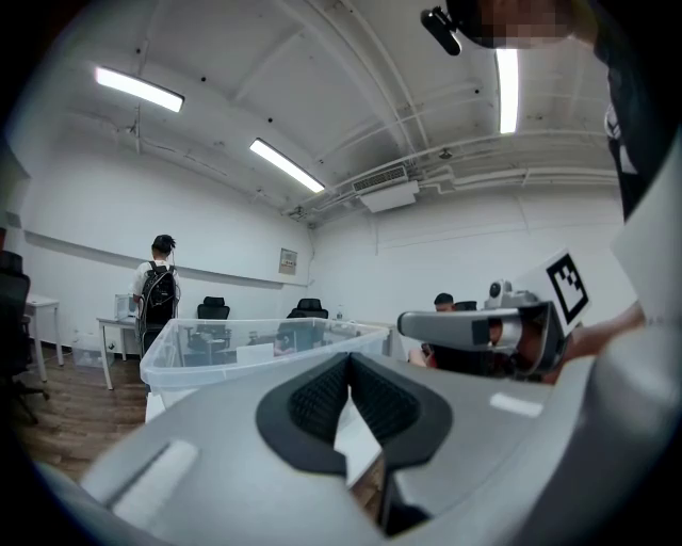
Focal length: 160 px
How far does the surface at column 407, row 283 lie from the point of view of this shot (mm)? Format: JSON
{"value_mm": 2645}
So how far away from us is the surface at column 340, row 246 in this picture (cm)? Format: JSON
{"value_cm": 361.0}
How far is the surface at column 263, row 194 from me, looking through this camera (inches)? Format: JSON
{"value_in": 103.3}
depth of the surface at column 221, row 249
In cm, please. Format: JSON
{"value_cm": 242.2}
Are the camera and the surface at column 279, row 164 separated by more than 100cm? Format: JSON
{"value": true}
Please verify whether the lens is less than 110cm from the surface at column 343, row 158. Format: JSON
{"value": false}
